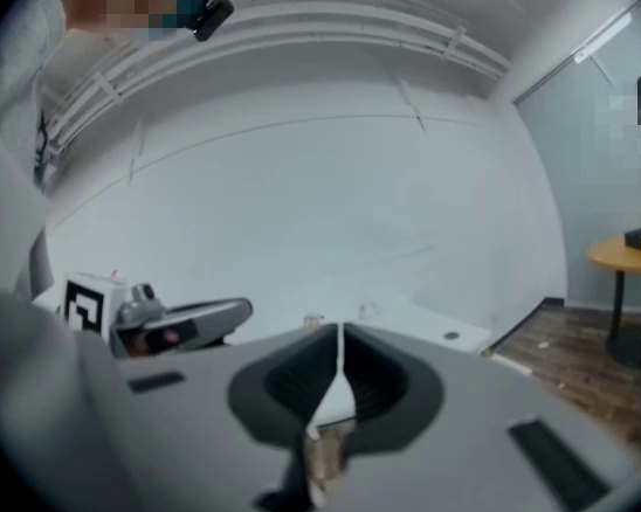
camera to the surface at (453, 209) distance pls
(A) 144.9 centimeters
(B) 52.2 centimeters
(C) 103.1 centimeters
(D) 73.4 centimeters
C
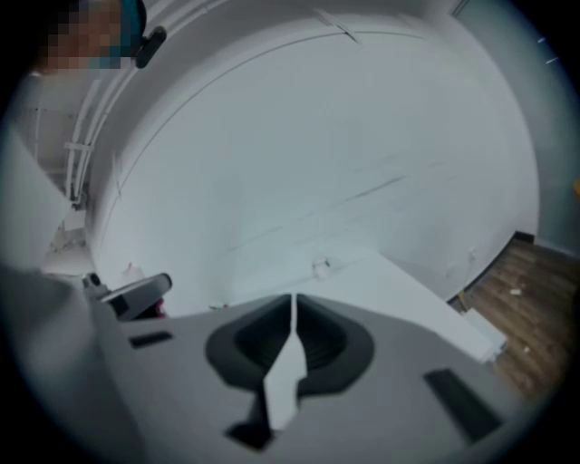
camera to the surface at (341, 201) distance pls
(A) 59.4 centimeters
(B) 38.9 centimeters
A
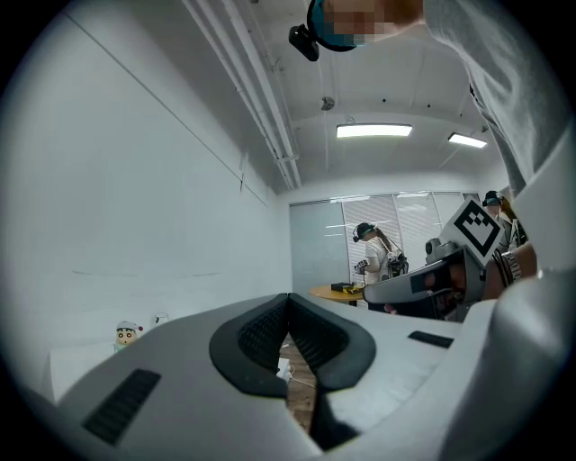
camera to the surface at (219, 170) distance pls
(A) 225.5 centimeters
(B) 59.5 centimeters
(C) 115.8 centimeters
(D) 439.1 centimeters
C
